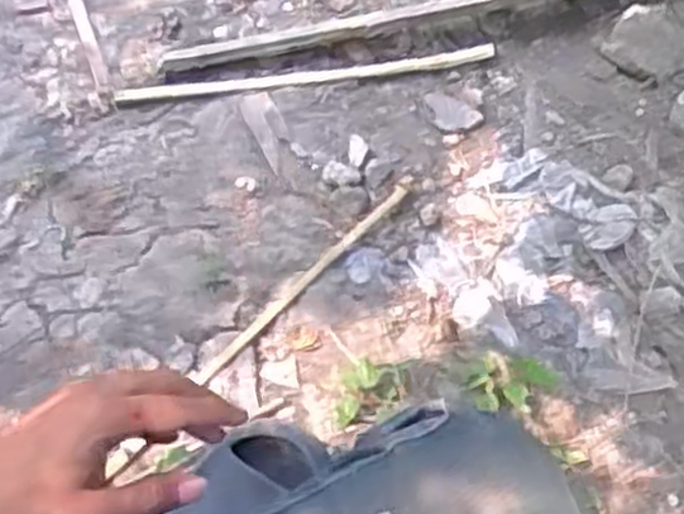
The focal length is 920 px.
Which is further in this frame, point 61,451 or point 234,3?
point 234,3

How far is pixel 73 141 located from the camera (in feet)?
3.89

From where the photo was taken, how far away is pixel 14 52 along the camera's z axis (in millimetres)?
1283

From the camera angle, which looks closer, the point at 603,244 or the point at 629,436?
the point at 629,436

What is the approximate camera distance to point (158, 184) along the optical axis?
1137 mm

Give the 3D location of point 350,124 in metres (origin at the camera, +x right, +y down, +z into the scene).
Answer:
(0.012, -0.172, 1.199)

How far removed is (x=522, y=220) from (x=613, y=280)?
0.426 feet

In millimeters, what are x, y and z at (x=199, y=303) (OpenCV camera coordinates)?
(-158, 51, 1030)

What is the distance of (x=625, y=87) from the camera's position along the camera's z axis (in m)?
1.17

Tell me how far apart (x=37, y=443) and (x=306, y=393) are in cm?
50.0

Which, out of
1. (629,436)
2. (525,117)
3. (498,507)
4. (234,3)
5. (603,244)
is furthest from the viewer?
(234,3)

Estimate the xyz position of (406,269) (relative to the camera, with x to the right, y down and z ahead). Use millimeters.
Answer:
(75, 14, 1061)

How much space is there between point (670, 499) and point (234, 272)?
52.0cm

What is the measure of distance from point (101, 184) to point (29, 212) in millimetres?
90

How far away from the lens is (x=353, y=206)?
3.631 ft

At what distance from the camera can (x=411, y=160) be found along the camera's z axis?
1143 mm

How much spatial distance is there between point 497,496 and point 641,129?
0.82m

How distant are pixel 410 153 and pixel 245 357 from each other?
34.7 cm

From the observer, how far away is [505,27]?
1215 millimetres

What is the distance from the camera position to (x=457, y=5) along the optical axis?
48.46 inches

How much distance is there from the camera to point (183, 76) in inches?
48.47

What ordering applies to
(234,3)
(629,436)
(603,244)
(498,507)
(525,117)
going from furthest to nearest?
(234,3) → (525,117) → (603,244) → (629,436) → (498,507)

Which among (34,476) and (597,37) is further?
(597,37)
